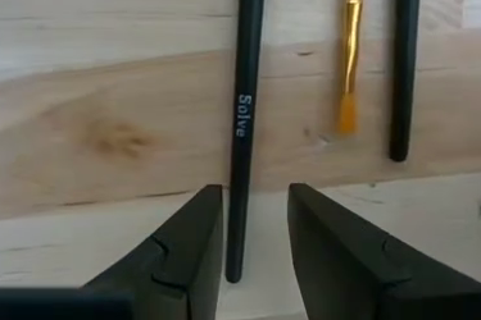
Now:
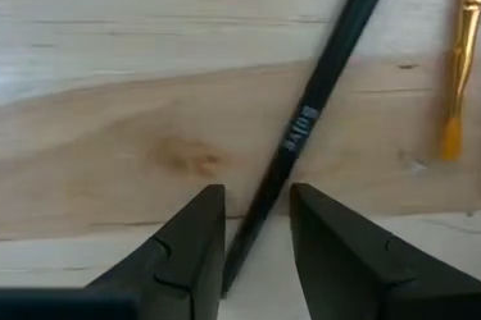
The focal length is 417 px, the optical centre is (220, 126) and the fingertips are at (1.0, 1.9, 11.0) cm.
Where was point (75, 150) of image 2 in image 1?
[11, 136]
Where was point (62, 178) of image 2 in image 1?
[0, 163]
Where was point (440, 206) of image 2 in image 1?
[346, 179]
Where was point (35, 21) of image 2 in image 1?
out of view
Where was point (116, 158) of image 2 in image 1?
[50, 142]
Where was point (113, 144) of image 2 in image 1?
[47, 129]
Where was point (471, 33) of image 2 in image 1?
[354, 24]
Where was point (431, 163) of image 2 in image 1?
[333, 139]
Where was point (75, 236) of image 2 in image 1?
[15, 217]
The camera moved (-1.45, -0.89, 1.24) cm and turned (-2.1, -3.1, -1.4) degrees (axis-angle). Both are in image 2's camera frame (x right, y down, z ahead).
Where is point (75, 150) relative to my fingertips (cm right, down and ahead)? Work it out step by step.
Same point in image 1: (11, 136)
Lens distortion: small
With the camera's turn undone = (11, 136) rotated by (2.1, 3.1, 1.4) degrees = (39, 116)
Shift in x = 39 − 75 = -36 px
Pixels from centre = 39 − 220 = -181 px
Depth = (focal length × move right − pixels from centre × move ahead) / shift = (417 × (-1.45) − (-181) × 1.24) / (-36) = (-604.65 − (-224.44)) / (-36) = -380.21 / (-36) = 10.6 cm
Right of the camera = (x − centre x) × depth / focal length = (75 − 220) × 10.6 / 417 = -3.7 cm
Down from the camera = (y − centre y) × depth / focal length = (150 − 126) × 10.6 / 417 = 0.6 cm
From the fingertips = (right, down, depth) − fingertips = (-3.7, 0.6, 10.6) − (1.0, 1.9, 11.0) = (-4.7, -1.3, -0.4) cm
If I closed now, would that point be between the fingertips? maybe
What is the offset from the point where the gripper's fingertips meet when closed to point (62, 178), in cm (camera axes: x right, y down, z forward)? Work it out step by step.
Same point in image 1: (0, 163)
Lens distortion: small
With the camera's turn undone = (0, 163) rotated by (2.1, 3.1, 1.4) degrees = (28, 142)
Shift in y = 142 − 178 = -36 px
Pixels from centre = 142 − 126 = 16 px
Depth = (focal length × move down − pixels from centre × move ahead) / shift = (417 × (-0.89) − 16 × 1.24) / (-36) = (-371.13 − 19.84) / (-36) = -390.97 / (-36) = 10.9 cm
Right of the camera = (x − centre x) × depth / focal length = (62 − 220) × 10.9 / 417 = -4.1 cm
Down from the camera = (y − centre y) × depth / focal length = (178 − 126) × 10.9 / 417 = 1.4 cm
From the fingertips = (right, down, depth) − fingertips = (-4.1, 1.4, 10.9) − (1.0, 1.9, 11.0) = (-5.1, -0.5, -0.1) cm
If I closed now, would that point be between the fingertips? no
